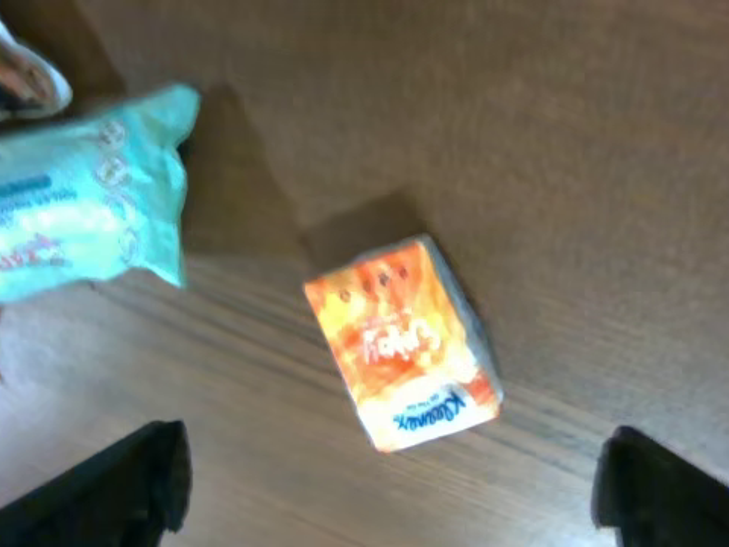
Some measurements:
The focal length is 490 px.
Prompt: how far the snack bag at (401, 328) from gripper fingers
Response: about 8.6 centimetres

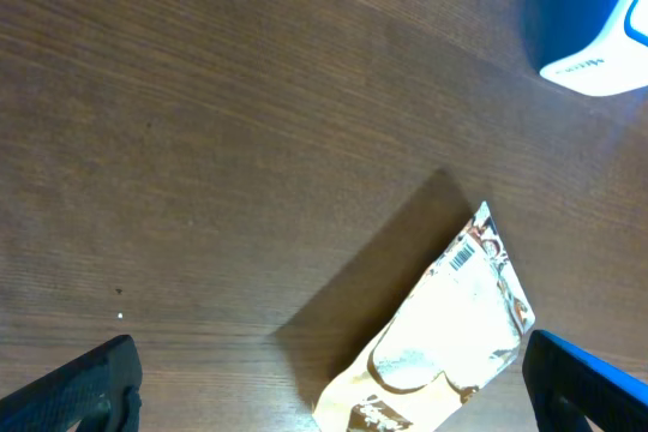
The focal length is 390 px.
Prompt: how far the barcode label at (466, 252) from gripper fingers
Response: about 25.1 centimetres

